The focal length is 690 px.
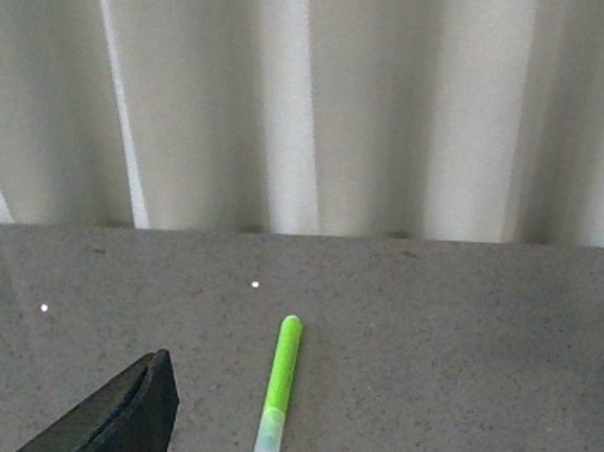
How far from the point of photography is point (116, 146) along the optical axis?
0.666m

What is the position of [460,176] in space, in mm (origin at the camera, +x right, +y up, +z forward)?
(145, 46, 619)

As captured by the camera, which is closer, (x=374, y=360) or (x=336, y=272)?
(x=374, y=360)

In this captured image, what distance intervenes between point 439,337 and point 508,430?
0.101 meters

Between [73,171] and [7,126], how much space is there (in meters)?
0.074

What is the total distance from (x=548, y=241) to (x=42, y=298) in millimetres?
471

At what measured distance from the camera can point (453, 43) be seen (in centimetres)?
56.0

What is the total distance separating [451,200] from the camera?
2.085 ft

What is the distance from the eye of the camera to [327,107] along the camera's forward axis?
1.912ft

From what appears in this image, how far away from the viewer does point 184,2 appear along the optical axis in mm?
570

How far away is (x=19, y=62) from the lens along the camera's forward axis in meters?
0.612

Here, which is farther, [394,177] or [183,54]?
[394,177]

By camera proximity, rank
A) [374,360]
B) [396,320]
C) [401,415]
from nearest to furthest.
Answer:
1. [401,415]
2. [374,360]
3. [396,320]

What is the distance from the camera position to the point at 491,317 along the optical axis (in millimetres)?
548

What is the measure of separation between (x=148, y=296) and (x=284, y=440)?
198 mm

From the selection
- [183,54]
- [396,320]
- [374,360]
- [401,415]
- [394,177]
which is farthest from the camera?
[394,177]

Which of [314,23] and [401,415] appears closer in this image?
[401,415]

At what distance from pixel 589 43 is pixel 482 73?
9.9 centimetres

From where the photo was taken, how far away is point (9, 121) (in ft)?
2.080

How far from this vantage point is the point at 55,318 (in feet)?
1.854

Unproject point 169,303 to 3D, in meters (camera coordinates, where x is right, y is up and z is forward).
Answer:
(-0.107, -0.063, 0.577)

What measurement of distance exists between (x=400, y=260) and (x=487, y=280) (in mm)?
82

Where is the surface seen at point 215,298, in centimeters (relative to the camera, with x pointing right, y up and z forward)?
(-6.9, -6.0, 57.9)
